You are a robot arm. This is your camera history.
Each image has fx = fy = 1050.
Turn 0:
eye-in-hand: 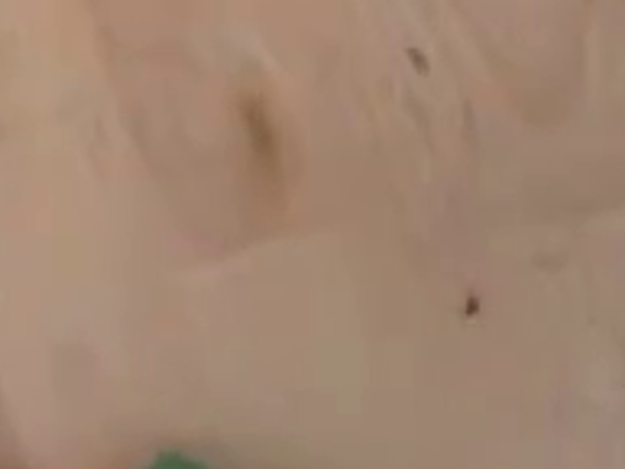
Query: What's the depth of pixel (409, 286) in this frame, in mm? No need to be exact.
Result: About 205 millimeters from the camera.
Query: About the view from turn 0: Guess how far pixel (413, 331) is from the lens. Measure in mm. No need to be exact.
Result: It's 207 millimeters away.
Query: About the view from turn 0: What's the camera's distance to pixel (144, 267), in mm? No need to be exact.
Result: It's 214 millimeters away.
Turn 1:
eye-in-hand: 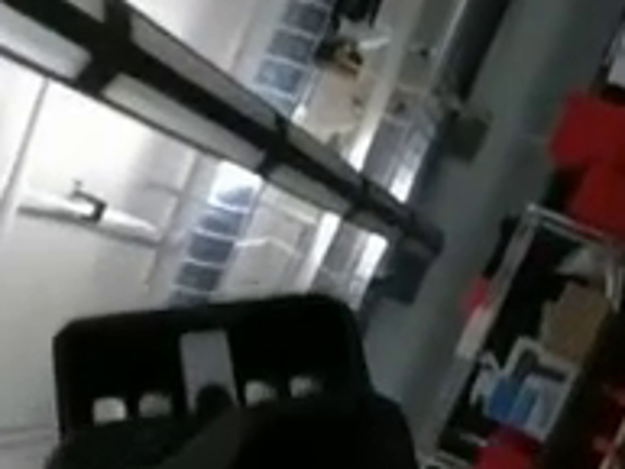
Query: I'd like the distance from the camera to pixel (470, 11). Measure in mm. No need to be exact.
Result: I'd say 5193 millimeters.
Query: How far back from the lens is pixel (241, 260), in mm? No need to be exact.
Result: The depth is 4677 millimeters.
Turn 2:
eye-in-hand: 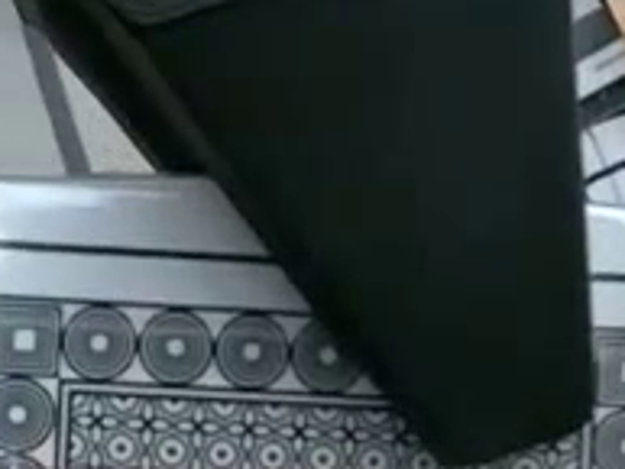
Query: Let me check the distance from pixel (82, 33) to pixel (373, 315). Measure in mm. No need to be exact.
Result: 41 millimeters or so.
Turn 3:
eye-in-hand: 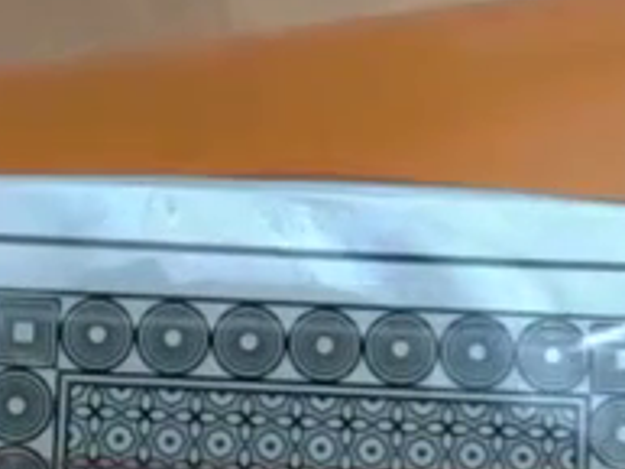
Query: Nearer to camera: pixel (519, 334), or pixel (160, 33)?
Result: Pixel (519, 334).
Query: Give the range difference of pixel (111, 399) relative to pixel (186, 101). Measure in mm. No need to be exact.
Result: That's about -81 millimeters.
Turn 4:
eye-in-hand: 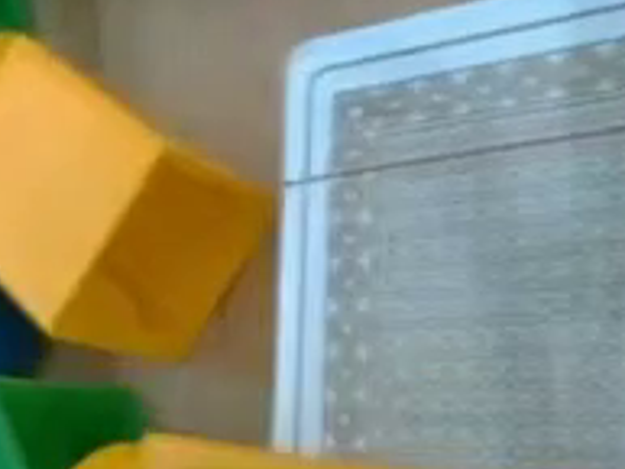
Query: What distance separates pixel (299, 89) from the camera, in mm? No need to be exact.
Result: The depth is 164 millimeters.
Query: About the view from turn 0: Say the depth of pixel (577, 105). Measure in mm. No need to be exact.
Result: Looks like 197 millimeters.
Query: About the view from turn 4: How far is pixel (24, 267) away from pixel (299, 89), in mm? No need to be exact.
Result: Best guess: 50 millimeters.
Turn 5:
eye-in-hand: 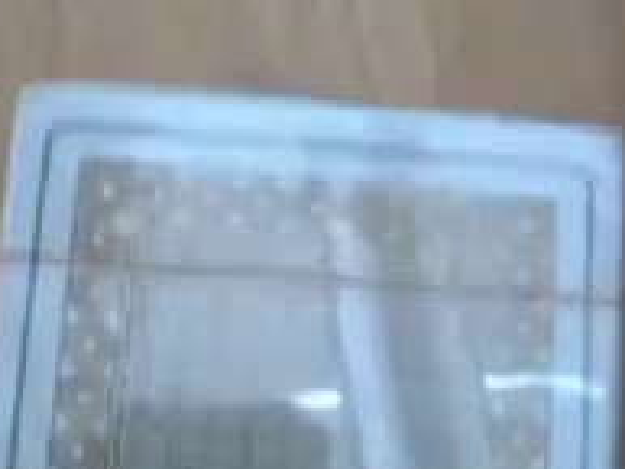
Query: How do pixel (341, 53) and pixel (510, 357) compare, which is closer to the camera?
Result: Should be pixel (510, 357).
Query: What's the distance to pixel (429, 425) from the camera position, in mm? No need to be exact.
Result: About 104 millimeters.
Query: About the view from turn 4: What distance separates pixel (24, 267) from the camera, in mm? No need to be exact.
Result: Roughly 143 millimeters.
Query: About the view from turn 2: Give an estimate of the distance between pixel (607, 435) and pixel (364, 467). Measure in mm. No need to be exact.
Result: Just about 18 millimeters.
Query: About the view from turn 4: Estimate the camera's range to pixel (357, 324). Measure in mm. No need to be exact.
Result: About 150 millimeters from the camera.
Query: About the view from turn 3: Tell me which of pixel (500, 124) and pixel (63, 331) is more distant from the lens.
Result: I think pixel (500, 124).
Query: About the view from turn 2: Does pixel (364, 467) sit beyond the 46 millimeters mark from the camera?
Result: yes
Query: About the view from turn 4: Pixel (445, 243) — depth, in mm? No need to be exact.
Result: The depth is 146 millimeters.
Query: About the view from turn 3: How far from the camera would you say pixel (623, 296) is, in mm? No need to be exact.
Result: That's 79 millimeters.
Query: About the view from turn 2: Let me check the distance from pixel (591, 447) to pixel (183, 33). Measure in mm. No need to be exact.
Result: Just about 41 millimeters.
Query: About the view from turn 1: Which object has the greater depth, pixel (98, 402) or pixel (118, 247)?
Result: Probably pixel (118, 247).
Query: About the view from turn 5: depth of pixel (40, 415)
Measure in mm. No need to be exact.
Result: It's about 99 millimeters away.
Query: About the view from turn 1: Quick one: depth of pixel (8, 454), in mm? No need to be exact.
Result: I'd estimate 4120 millimeters.
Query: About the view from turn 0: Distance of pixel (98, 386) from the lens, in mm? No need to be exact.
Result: Roughly 220 millimeters from the viewpoint.
